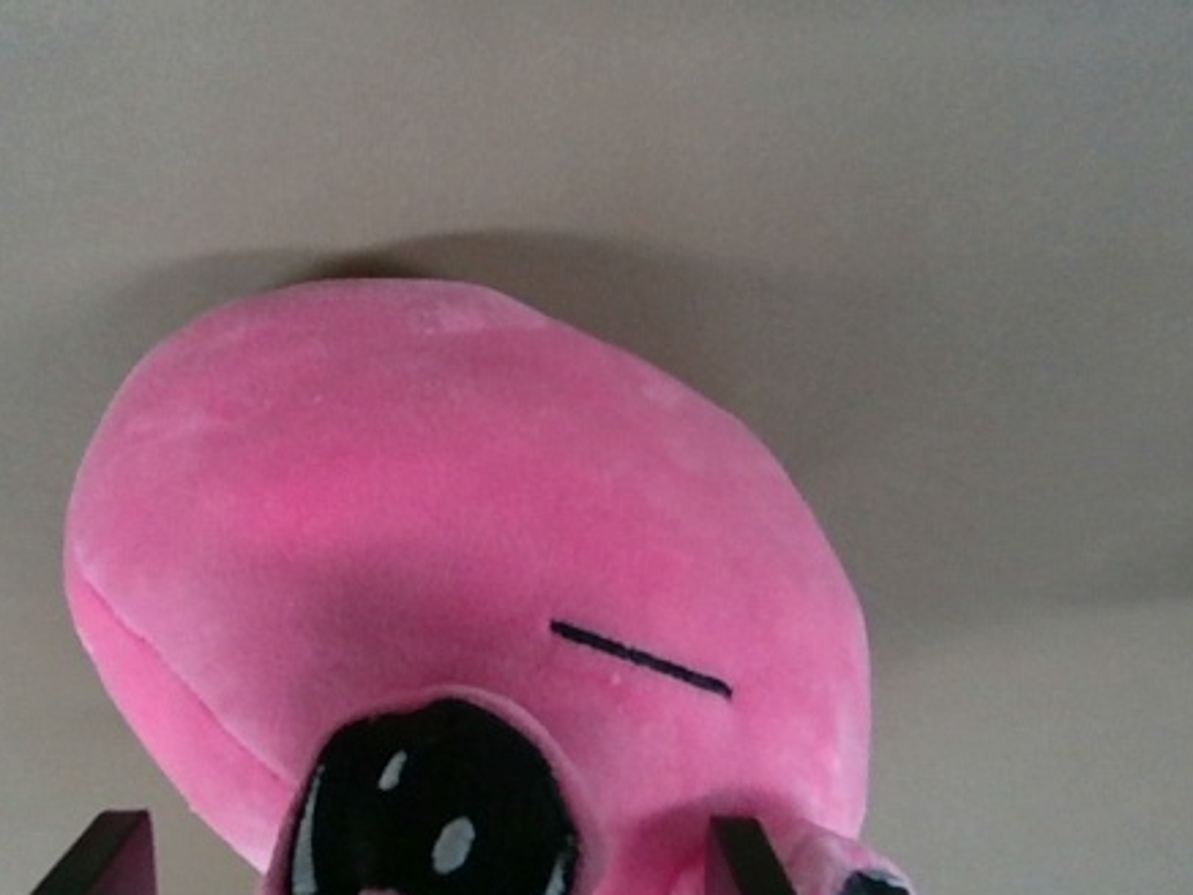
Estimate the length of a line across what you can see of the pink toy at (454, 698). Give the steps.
Actual size ≈ 13.0 cm
Edges: (211, 823), (809, 518)
Size in pixels = √((809 - 211)² + (823 - 518)²) = 671 px
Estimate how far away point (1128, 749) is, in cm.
36.6
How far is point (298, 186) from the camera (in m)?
0.263
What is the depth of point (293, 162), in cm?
26.0
